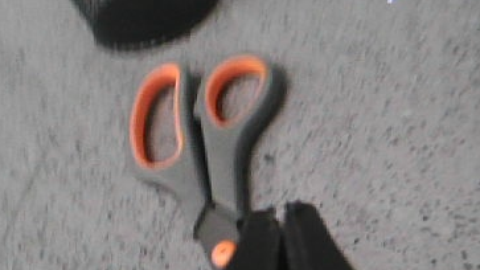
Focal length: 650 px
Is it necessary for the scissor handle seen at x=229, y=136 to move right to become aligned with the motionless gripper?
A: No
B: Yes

B: Yes

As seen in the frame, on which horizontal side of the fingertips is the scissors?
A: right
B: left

B: left

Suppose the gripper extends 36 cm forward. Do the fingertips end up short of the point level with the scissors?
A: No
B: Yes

A: No

